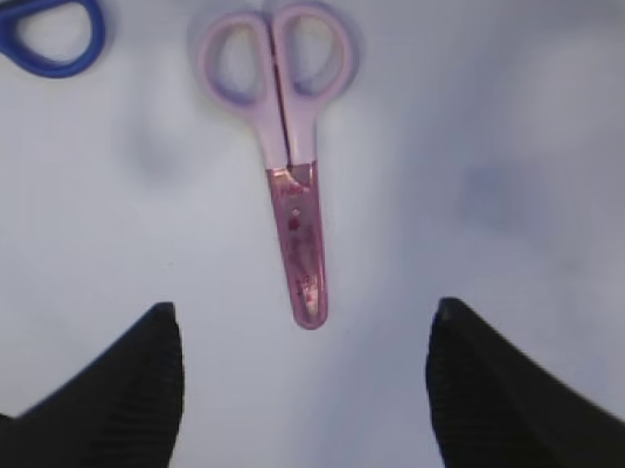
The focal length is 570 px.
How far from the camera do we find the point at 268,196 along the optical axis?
214 millimetres

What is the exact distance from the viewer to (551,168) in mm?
215

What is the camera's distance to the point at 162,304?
0.229 m

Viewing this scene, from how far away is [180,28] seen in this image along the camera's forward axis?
19.0 centimetres

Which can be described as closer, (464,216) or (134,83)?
(134,83)

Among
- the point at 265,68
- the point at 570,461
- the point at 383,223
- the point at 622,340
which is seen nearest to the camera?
the point at 570,461

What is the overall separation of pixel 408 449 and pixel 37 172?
19.3cm

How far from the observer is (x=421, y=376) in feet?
0.817

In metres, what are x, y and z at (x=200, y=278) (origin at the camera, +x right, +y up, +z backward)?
(-0.044, -0.017, -0.226)

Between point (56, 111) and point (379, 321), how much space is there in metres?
0.146

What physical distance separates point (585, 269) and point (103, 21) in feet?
0.664

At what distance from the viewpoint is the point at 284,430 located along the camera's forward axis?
25.7cm

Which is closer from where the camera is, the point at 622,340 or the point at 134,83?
the point at 134,83

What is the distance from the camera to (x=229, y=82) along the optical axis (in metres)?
0.197

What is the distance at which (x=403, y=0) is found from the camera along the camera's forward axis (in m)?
0.190

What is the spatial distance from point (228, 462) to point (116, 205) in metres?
0.127

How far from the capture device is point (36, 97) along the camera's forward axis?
197 millimetres

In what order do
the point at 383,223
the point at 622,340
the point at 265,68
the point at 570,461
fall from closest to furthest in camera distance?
the point at 570,461 → the point at 265,68 → the point at 383,223 → the point at 622,340

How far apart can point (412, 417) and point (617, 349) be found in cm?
9.1

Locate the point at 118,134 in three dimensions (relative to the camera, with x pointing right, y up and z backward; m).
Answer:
(-0.069, 0.036, -0.203)

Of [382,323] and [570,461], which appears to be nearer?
[570,461]

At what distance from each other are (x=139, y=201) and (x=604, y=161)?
17.4cm

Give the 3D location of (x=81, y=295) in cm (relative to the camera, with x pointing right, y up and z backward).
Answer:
(-9.1, -2.4, -22.7)
